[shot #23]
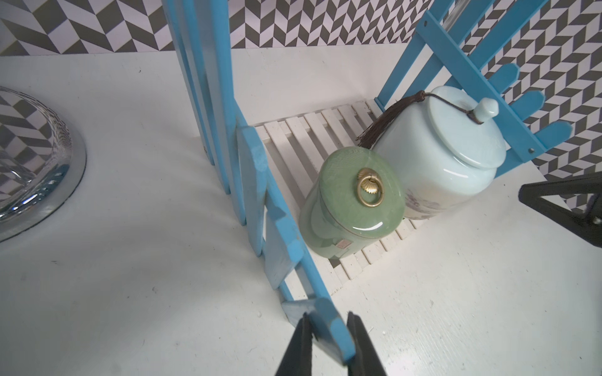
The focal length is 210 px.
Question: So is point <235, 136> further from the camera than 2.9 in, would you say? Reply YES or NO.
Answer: YES.

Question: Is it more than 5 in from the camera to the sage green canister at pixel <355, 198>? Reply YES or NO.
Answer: YES.

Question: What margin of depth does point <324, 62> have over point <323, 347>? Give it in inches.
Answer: 12.6

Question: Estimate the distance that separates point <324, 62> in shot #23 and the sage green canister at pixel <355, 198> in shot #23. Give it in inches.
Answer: 13.4

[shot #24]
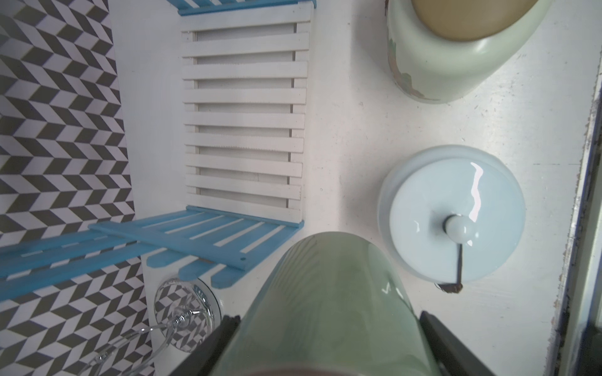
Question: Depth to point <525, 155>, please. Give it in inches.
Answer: 9.7

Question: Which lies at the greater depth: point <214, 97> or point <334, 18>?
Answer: point <214, 97>

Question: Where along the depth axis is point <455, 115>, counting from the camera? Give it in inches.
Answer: 10.2

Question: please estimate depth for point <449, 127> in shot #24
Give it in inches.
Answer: 10.3

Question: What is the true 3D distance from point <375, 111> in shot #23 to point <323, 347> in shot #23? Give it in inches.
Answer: 15.1

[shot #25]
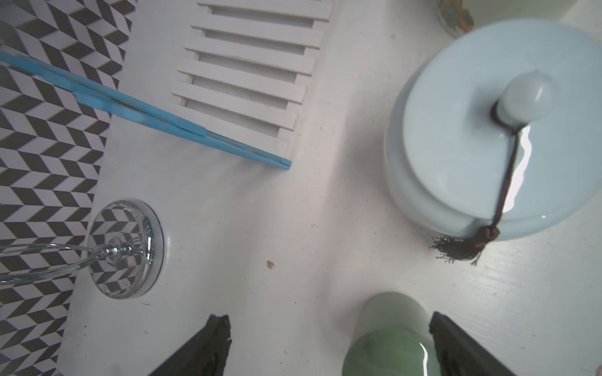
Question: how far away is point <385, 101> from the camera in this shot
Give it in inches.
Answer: 9.3

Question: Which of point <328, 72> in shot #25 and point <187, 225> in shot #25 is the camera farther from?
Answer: point <187, 225> in shot #25

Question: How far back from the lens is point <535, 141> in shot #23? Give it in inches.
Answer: 9.2

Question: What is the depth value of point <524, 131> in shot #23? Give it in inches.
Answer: 9.3

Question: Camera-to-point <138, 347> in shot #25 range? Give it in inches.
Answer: 13.3

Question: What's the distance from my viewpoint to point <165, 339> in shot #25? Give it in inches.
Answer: 12.6

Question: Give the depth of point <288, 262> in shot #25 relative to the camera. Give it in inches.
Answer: 10.4

